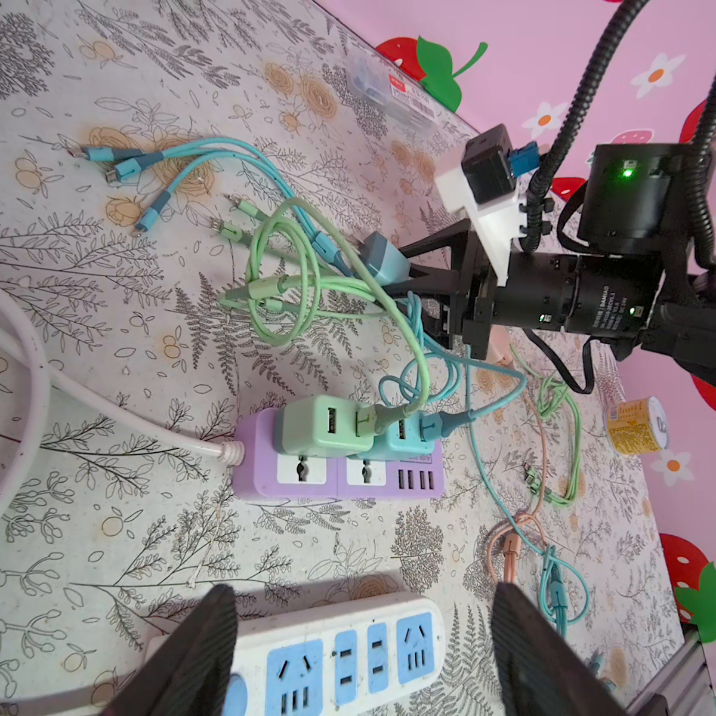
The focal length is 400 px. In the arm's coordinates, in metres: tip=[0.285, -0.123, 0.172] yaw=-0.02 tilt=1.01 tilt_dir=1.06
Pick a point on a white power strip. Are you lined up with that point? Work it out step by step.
White power strip: pixel (337, 657)
Going straight down, the gripper lands at: (177, 574)
Gap right in the picture: about 0.088 m
Gap up in the picture: about -0.043 m
Picture right, in the arm's axes = (cos(yaw), sin(yaw)) = (cos(-0.02), sin(-0.02)) = (1.000, -0.020)
Picture up, in the arm's axes = (-sin(yaw), cos(yaw)) = (0.020, 1.000)
Move = gap right * picture right + gap up * picture up = 0.088 * (1.000, -0.020) + (-0.043) * (0.020, 1.000) = (0.087, -0.045) m
New position = tip + move = (0.285, -0.123) + (0.087, -0.045) = (0.372, -0.168) m
Distance to move = sqrt(0.087^2 + (-0.045)^2) = 0.098 m
Lined up (within 0.02 m)? 0.098 >= 0.02, so no
